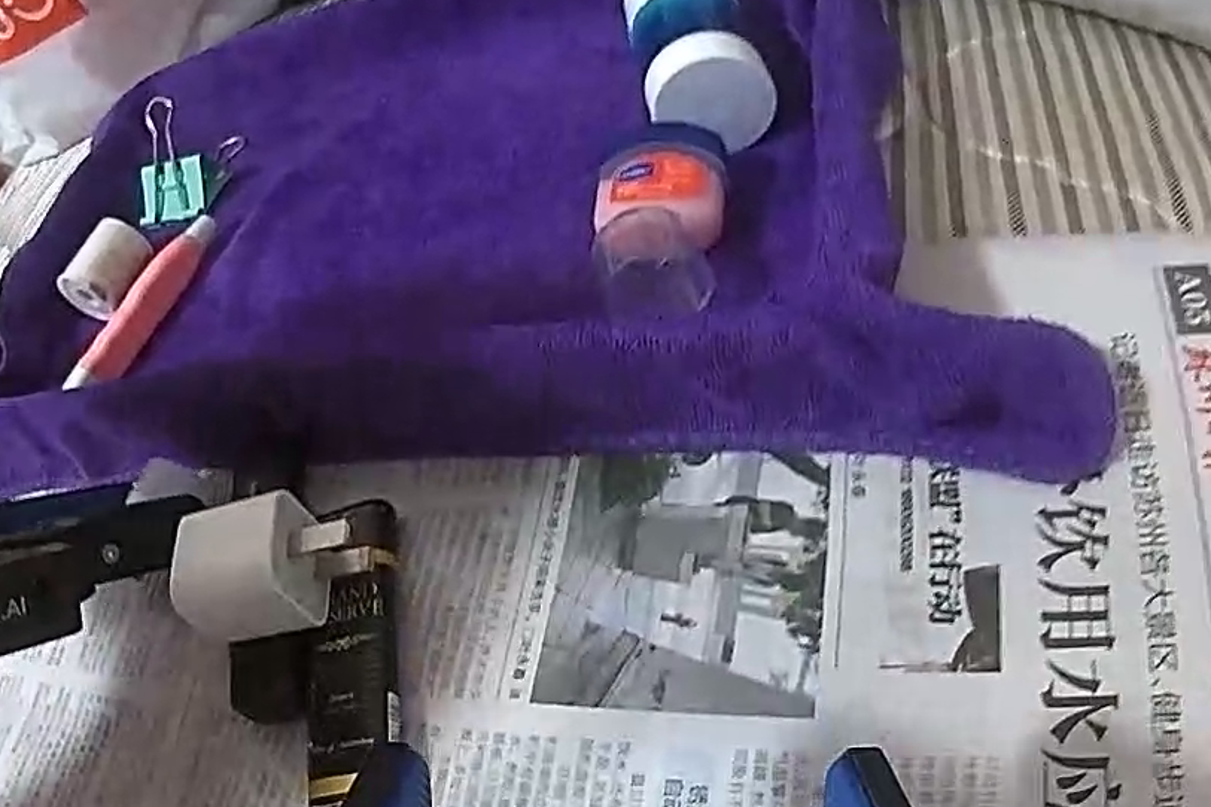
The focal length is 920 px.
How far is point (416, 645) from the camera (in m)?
0.21
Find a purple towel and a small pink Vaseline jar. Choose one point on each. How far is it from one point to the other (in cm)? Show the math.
Purple towel: at (398, 295), depth ≈ 26.2 cm
Small pink Vaseline jar: at (654, 201), depth ≈ 22.2 cm
Difference in the image plane ≈ 7.7 cm
Depth difference = 26.2 − 22.2 = 4.0 cm
Straight-line distance = √(difference in the image plane² + depth difference²) = √(7.7² + 4.0²) = 8.7 cm
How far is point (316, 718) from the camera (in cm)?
19.4
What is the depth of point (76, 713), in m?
0.23
